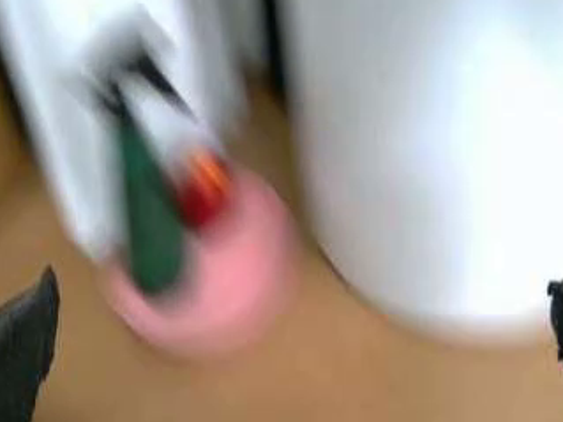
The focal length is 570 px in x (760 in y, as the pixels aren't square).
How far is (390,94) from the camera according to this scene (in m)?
0.48

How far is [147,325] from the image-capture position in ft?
2.00

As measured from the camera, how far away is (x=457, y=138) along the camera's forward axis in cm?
47.8

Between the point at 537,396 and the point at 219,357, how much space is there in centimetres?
30.4

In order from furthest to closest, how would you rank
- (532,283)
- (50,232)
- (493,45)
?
(50,232)
(532,283)
(493,45)

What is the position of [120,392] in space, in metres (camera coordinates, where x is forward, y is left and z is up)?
(0.578, 0.170, -0.143)

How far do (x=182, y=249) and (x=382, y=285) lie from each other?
0.23 metres

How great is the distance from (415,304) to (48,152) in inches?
17.12

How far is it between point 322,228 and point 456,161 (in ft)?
0.56

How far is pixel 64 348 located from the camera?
0.62m

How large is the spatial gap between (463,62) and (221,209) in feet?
1.10

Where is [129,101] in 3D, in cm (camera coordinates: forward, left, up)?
(59.1, 15.8, 8.4)

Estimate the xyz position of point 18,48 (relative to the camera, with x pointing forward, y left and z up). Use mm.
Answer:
(604, 282, 130)

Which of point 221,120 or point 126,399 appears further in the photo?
point 221,120

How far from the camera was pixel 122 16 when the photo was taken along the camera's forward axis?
0.63 metres

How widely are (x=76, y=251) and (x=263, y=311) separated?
0.26m

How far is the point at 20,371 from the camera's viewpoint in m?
0.09

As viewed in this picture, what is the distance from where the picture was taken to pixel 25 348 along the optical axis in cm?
9.6

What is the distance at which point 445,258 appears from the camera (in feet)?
1.80

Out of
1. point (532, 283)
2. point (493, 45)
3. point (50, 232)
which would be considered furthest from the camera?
point (50, 232)

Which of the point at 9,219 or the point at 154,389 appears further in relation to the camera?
the point at 9,219

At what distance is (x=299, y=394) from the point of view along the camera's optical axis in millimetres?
551
